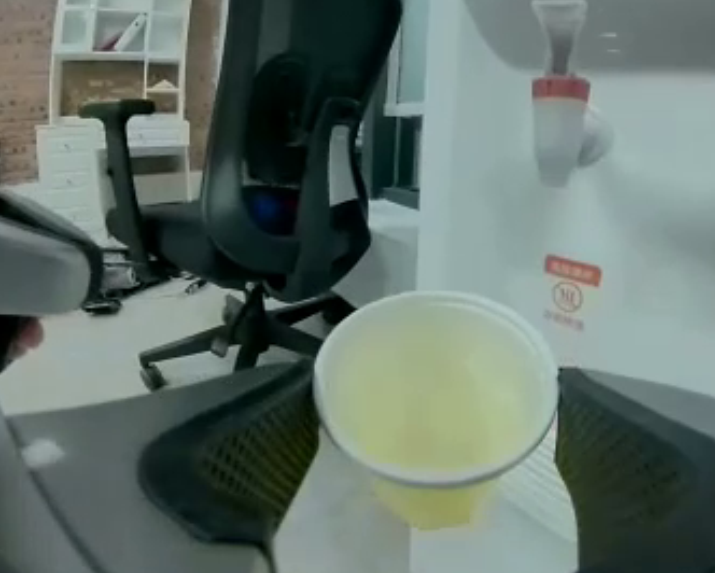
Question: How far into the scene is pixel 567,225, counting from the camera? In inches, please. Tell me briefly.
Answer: 5.9 in.

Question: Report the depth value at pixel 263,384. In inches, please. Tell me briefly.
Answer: Maybe 3.1 in.

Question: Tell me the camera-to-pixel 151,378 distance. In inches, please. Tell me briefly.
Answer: 32.8 in or so.

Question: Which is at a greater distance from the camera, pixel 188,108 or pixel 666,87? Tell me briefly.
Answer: Pixel 188,108, by depth.

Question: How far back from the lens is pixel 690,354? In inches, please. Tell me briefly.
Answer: 4.4 in.

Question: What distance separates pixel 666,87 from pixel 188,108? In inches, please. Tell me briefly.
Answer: About 114.2 in apart.

